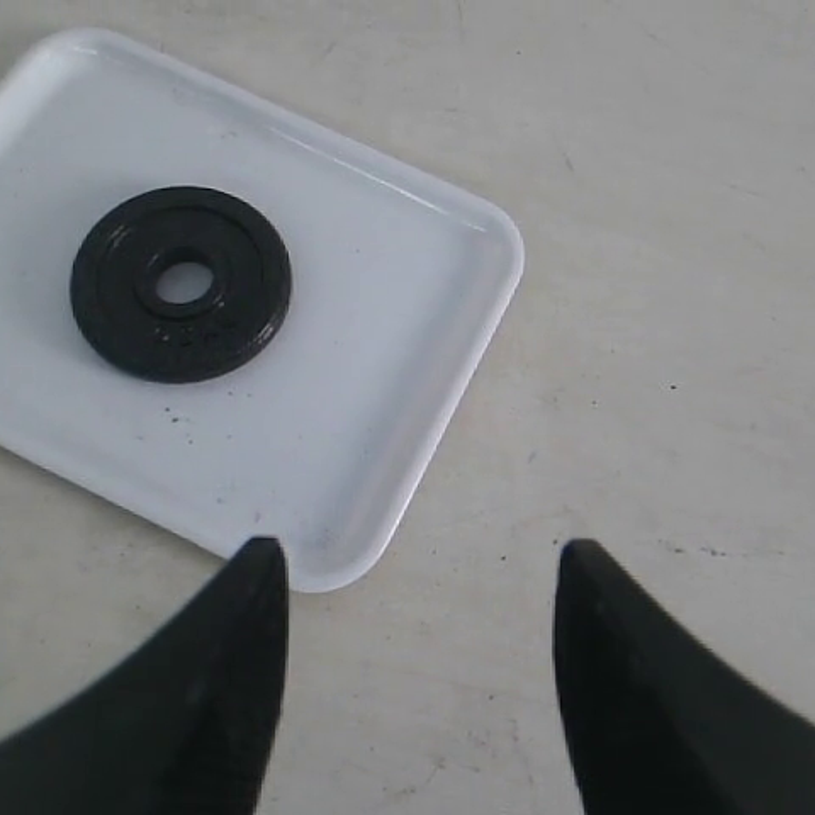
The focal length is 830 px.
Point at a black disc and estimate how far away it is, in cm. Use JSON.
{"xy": [160, 340], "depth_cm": 34.6}
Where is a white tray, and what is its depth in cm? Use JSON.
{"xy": [303, 449], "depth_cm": 34.7}
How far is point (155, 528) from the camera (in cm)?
33.1
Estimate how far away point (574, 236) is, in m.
0.396
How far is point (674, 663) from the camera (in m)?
0.084
